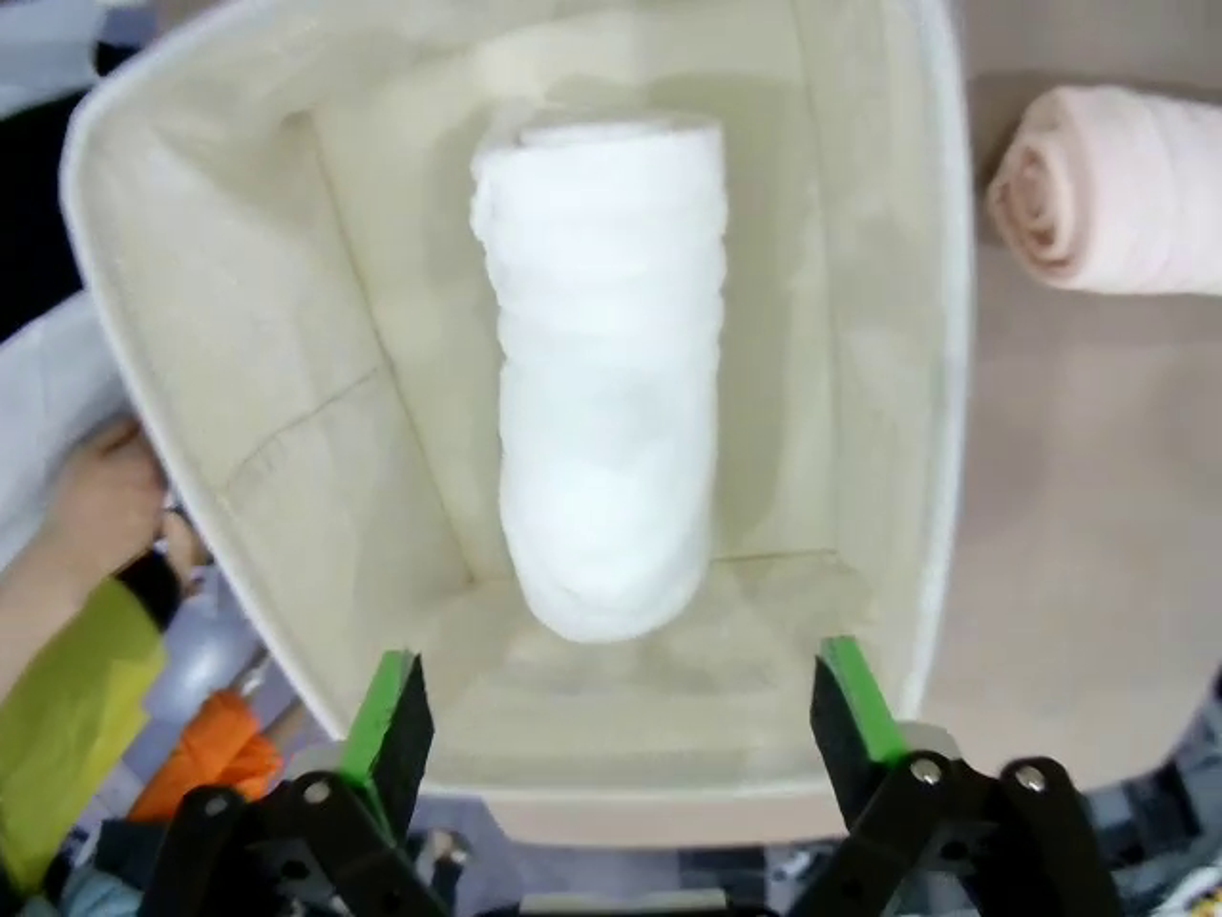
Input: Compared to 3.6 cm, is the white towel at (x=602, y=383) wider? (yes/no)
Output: Yes
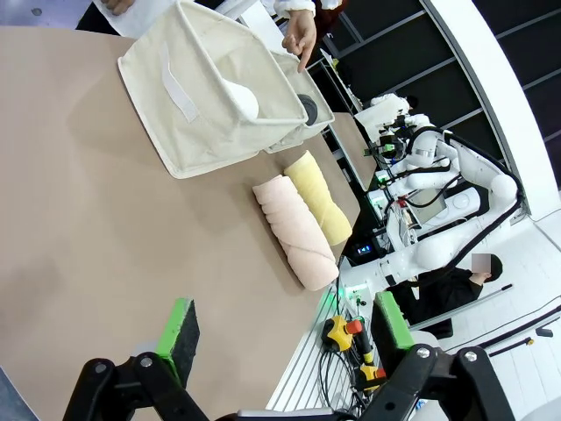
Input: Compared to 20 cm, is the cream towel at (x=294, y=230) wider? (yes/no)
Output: No
